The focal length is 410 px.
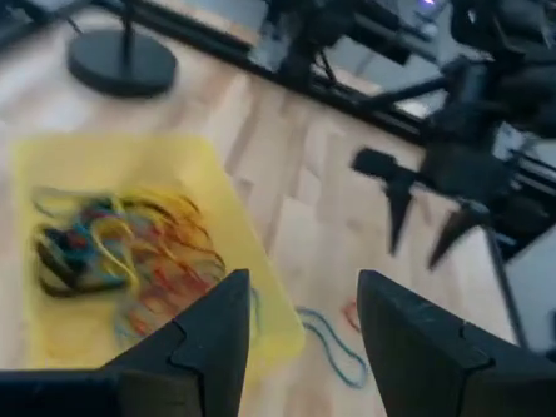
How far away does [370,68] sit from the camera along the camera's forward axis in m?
1.009

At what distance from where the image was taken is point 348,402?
360 millimetres

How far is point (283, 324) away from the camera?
33.4cm

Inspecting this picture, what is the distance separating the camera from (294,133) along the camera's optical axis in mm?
632

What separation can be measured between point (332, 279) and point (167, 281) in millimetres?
184

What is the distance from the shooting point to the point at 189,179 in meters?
0.469

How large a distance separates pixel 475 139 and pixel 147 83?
0.408m

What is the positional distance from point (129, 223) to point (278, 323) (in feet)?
0.549

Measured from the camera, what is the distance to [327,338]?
39.8cm

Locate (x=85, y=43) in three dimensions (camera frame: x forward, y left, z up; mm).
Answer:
(554, 265, 227)

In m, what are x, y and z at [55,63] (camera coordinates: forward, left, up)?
(0.542, 0.301, 0.196)

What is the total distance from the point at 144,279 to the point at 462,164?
298 millimetres

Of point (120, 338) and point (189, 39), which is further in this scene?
point (189, 39)

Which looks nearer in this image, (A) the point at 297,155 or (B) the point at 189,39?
(A) the point at 297,155

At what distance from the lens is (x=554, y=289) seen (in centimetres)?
198.9

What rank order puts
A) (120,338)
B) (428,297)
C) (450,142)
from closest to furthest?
1. (120,338)
2. (450,142)
3. (428,297)

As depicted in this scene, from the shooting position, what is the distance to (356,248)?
0.502m

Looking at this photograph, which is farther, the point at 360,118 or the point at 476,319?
the point at 360,118

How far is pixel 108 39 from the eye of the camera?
57.7cm

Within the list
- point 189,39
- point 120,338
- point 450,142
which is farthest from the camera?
point 189,39

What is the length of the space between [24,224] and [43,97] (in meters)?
0.208

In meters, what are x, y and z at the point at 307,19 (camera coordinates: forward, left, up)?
(0.632, -0.045, 0.292)

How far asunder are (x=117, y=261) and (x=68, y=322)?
0.061 meters
